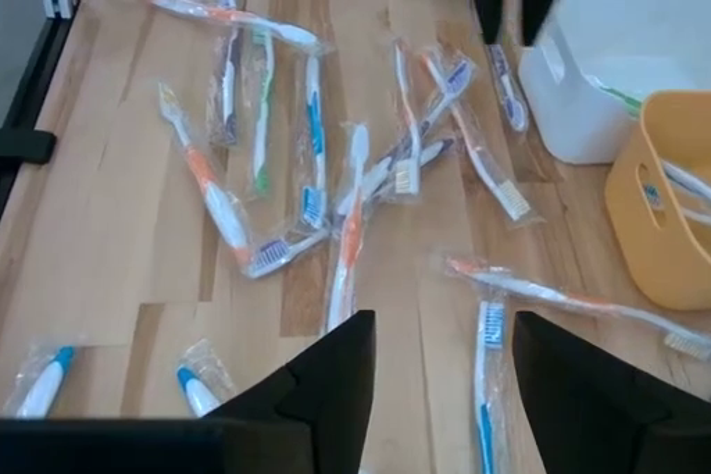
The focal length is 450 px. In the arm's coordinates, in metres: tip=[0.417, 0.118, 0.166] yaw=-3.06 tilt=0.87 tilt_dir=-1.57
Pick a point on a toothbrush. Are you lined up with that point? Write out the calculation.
Toothbrush: at (39, 388)
Going straight down, the gripper lands at: (395, 430)
Error right in the image ≈ -0.199 m
Error up in the image ≈ 0.018 m
Image right, in the arm's axes = (cos(yaw), sin(yaw)) = (cos(-3.06), sin(-3.06)) = (-0.997, -0.082)
Image up, in the arm's axes = (-sin(yaw), cos(yaw)) = (0.082, -0.997)
Move = error right × image right + error up × image up = -0.199 × (-0.997, -0.082) + 0.018 × (0.082, -0.997) = (0.200, -0.002) m
Goal = tip + move = (0.417, 0.118) + (0.200, -0.002) = (0.617, 0.116) m
Length of the move = √(0.200² + (-0.002)²) = 0.200 m
Lined up (within 0.02 m)? 0.200 ≥ 0.02, so no
